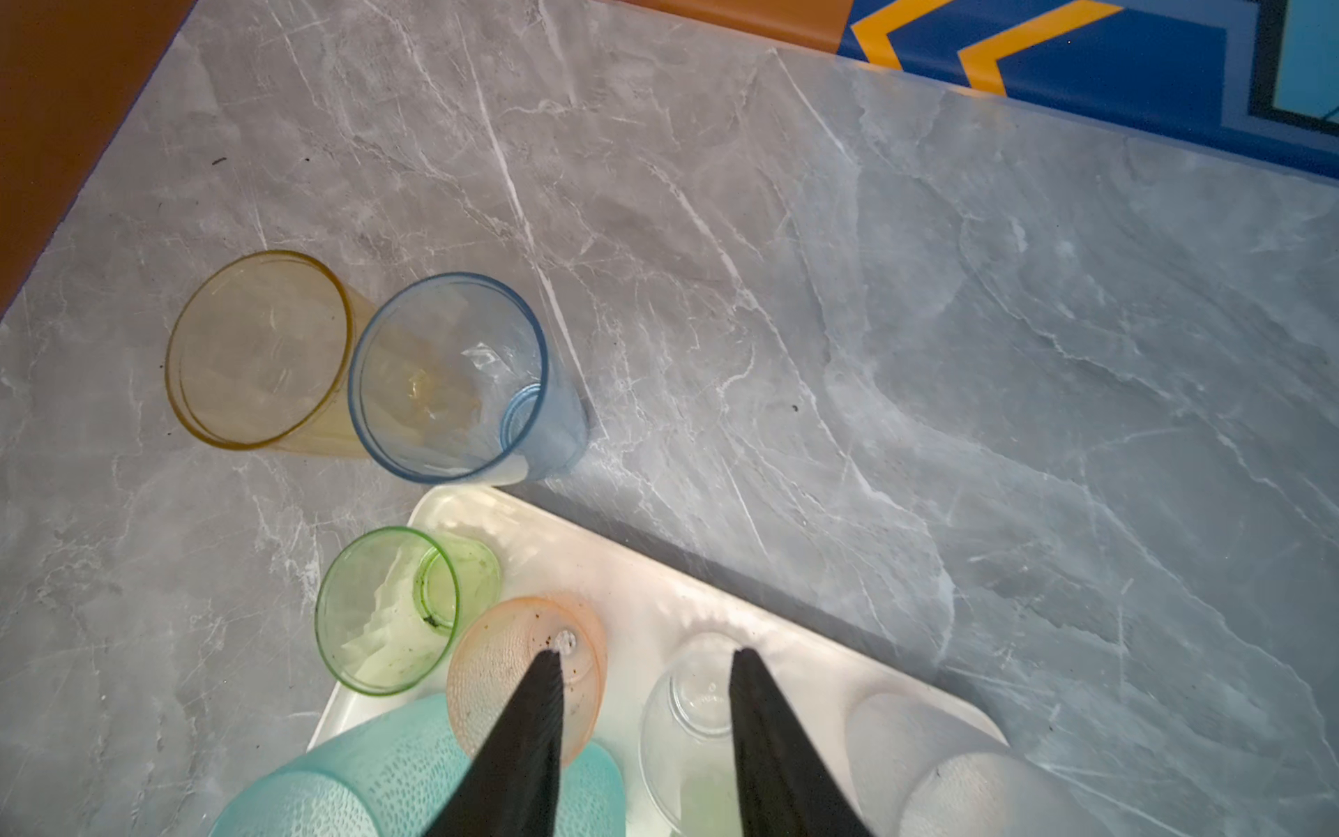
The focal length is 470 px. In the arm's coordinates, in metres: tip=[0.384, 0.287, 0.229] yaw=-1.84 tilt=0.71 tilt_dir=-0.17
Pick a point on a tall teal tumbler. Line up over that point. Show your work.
Tall teal tumbler: pixel (374, 782)
Where the gripper would land: (678, 572)
Gap right in the image ≈ -0.121 m
Gap up in the image ≈ -0.066 m
Image right, in the arm's axes = (cos(yaw), sin(yaw)) = (cos(-1.84), sin(-1.84)) = (-0.266, -0.964)
Image up, in the arm's axes = (-sin(yaw), cos(yaw)) = (0.964, -0.266)
Move = gap right · image right + gap up · image up = -0.121 · (-0.266, -0.964) + (-0.066) · (0.964, -0.266) = (-0.031, 0.134) m
New position = tip + move = (0.384, 0.287) + (-0.031, 0.134) = (0.353, 0.421) m
Length of the move = √((-0.031)² + 0.134²) = 0.138 m
Lined up before moving (within 0.02 m)? 0.138 ≥ 0.02, so no
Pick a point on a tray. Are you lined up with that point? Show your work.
Tray: pixel (653, 605)
Where the gripper would land: (678, 572)
Gap right in the image ≈ -0.017 m
Gap up in the image ≈ -0.019 m
Image right, in the arm's axes = (cos(yaw), sin(yaw)) = (cos(-1.84), sin(-1.84)) = (-0.266, -0.964)
Image up, in the arm's axes = (-sin(yaw), cos(yaw)) = (0.964, -0.266)
Move = gap right · image right + gap up · image up = -0.017 · (-0.266, -0.964) + (-0.019) · (0.964, -0.266) = (-0.014, 0.021) m
New position = tip + move = (0.384, 0.287) + (-0.014, 0.021) = (0.370, 0.308) m
Length of the move = √((-0.014)² + 0.021²) = 0.025 m
Lined up (within 0.02 m)? 0.025 ≥ 0.02, so no
